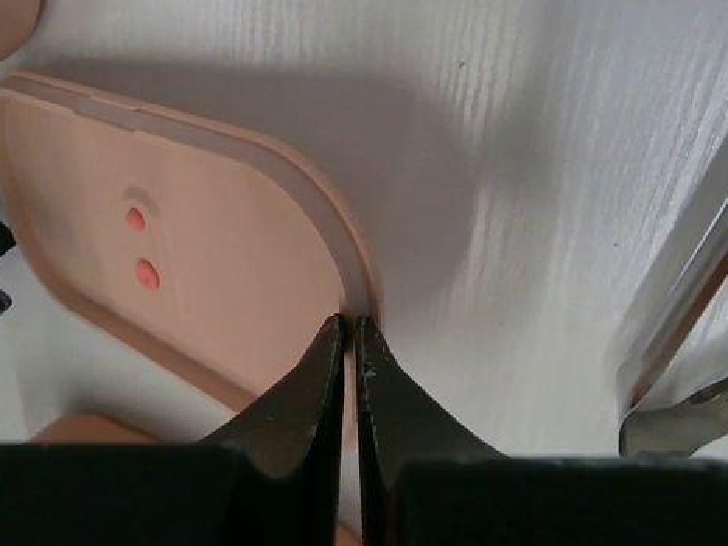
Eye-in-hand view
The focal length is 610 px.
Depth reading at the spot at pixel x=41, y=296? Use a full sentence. The spot at pixel x=41, y=296 lies at roughly 279 millimetres from the camera.
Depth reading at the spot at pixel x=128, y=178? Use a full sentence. The spot at pixel x=128, y=178 lies at roughly 187 millimetres from the camera.
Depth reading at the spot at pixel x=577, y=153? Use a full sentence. The spot at pixel x=577, y=153 lies at roughly 168 millimetres from the camera.
